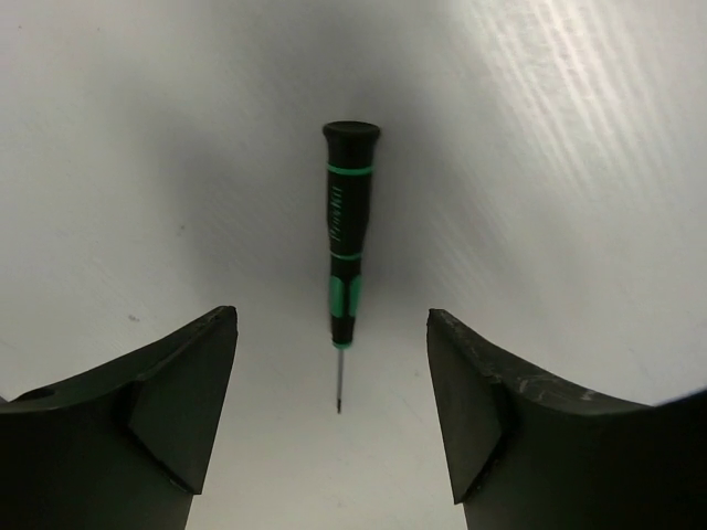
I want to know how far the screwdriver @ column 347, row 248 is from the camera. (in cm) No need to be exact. 17
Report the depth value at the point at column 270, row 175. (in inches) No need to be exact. 7
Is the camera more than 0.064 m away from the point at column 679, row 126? Yes
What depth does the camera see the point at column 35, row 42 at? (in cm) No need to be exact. 16
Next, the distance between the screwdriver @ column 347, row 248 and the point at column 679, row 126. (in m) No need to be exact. 0.12
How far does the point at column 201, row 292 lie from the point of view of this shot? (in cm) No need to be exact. 21
